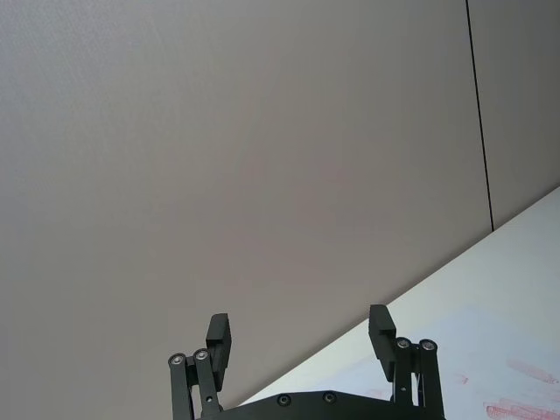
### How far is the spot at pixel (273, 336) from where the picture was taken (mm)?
390

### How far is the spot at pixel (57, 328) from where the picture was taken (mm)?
285

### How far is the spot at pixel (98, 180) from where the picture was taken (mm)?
285

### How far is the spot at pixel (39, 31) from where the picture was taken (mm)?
253

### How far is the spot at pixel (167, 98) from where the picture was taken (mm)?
302

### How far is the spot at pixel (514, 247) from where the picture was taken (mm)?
505

